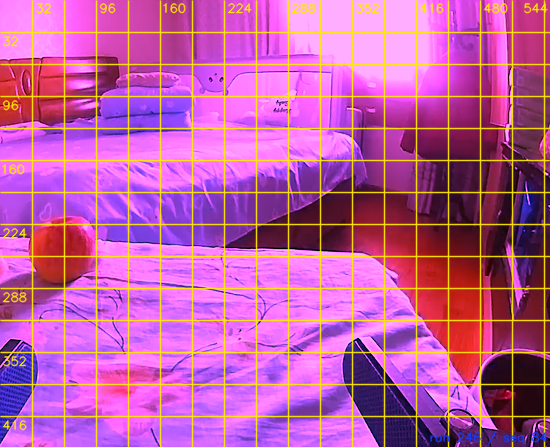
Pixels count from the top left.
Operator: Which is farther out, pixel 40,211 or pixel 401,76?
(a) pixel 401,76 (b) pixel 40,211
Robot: (a) pixel 401,76
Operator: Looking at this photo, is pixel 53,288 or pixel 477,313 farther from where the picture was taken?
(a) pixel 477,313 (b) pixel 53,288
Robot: (a) pixel 477,313
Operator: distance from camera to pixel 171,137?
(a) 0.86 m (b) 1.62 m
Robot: (b) 1.62 m
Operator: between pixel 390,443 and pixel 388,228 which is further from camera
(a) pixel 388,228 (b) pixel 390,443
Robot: (a) pixel 388,228
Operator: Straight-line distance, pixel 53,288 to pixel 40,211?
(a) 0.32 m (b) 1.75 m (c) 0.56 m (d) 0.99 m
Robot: (a) 0.32 m
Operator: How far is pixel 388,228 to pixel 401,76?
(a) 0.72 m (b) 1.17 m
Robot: (b) 1.17 m
